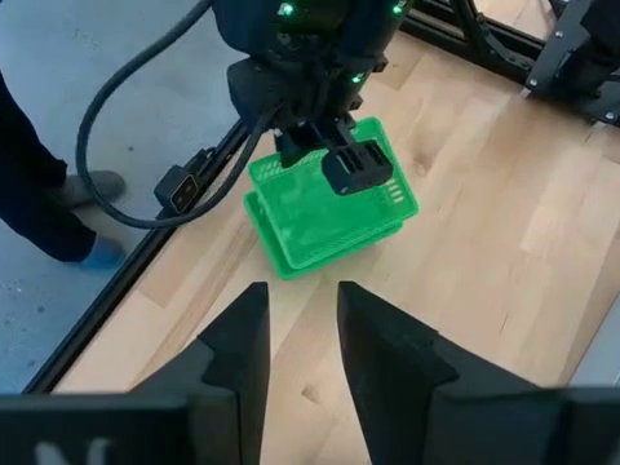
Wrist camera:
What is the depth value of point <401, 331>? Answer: 7.7 cm
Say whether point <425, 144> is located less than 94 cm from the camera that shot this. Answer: yes
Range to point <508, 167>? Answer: 60.1 cm
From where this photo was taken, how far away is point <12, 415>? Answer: 3.2 cm
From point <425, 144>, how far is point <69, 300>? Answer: 116.9 cm
